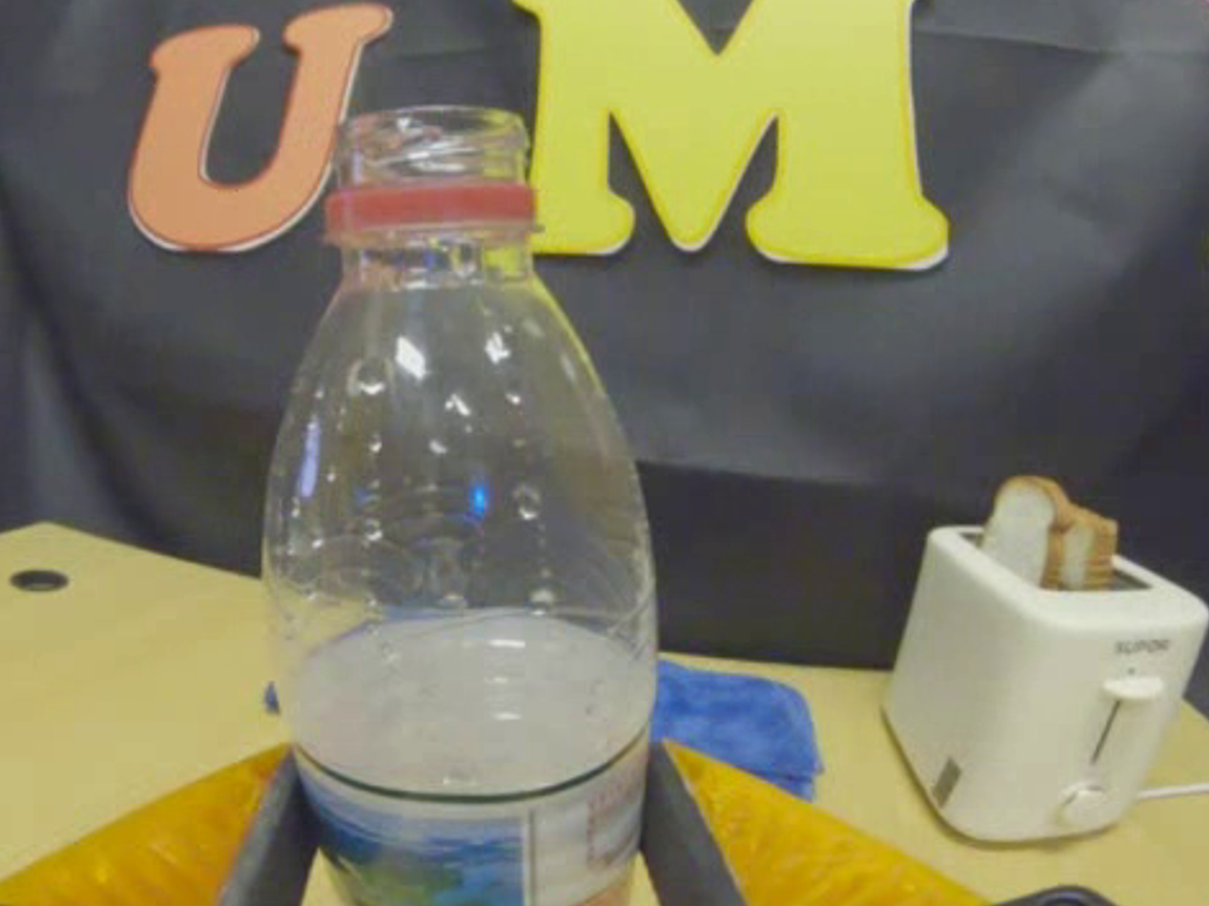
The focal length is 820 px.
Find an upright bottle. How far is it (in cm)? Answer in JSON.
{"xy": [462, 605], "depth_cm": 10.3}
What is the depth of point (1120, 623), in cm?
30.3
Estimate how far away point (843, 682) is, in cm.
59.8
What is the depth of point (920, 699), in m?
0.47
